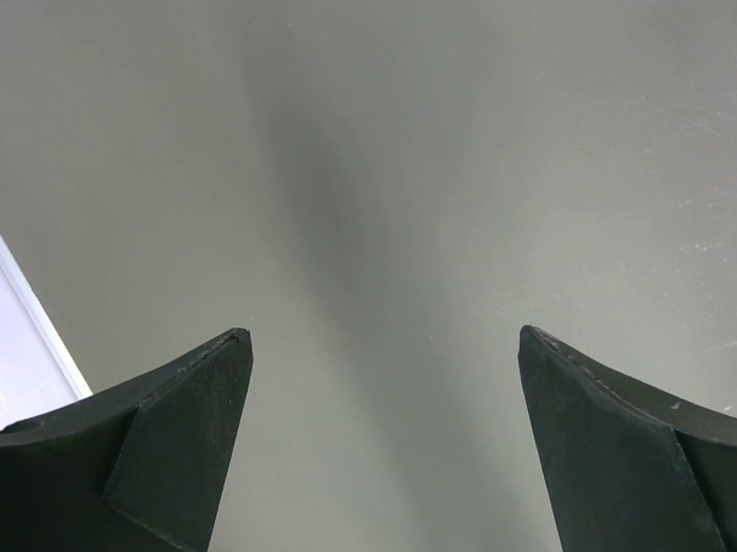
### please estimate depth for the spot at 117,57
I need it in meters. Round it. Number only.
0.27

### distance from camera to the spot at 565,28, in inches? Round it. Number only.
9

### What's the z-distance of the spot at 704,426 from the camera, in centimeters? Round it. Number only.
7

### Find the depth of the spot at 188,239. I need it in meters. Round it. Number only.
0.30

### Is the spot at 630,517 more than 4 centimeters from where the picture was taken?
yes

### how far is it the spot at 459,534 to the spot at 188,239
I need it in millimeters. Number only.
275

